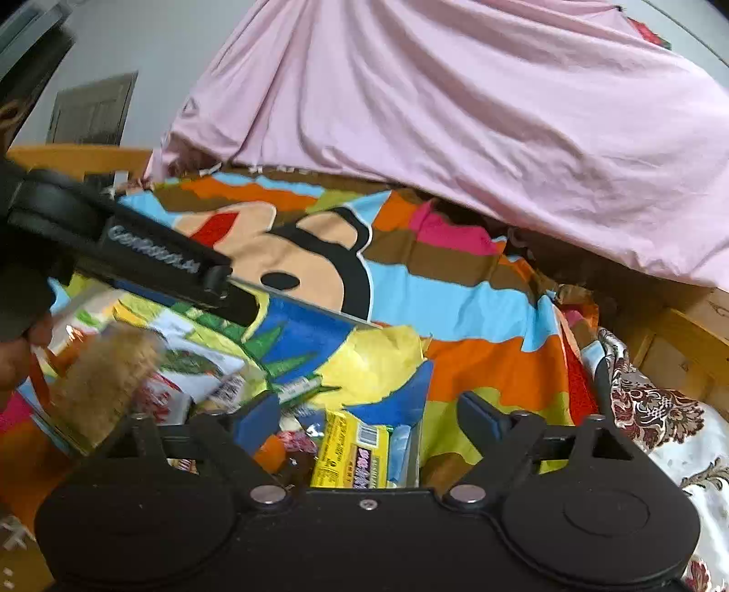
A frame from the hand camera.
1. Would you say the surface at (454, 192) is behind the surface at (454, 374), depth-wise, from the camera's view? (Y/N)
Y
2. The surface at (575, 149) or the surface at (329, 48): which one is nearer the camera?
The surface at (575, 149), it seems.
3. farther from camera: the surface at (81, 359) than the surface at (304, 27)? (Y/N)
N
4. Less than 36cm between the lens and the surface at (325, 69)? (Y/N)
N
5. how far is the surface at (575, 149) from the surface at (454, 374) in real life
~39.0cm
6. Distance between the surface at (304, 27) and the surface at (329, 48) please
They're about 14.2cm apart.
